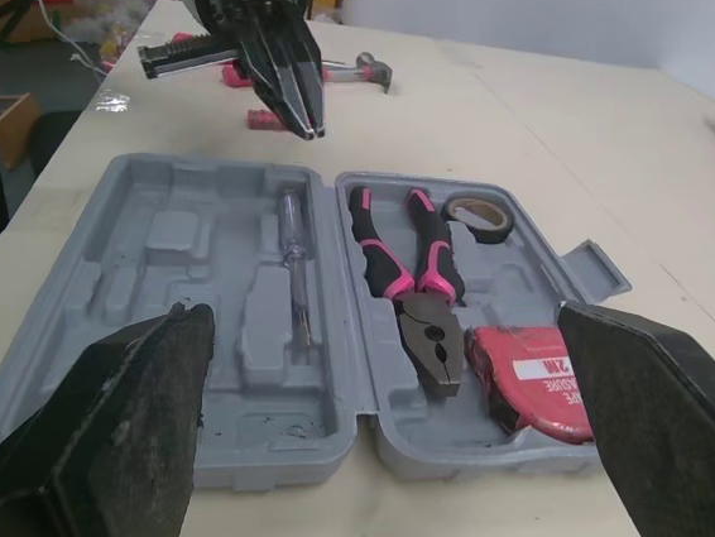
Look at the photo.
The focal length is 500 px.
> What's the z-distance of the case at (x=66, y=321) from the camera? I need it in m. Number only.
0.194
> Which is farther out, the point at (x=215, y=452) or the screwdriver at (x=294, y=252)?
screwdriver at (x=294, y=252)
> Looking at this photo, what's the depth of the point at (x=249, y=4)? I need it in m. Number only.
0.223
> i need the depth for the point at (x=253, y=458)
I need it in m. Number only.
0.154
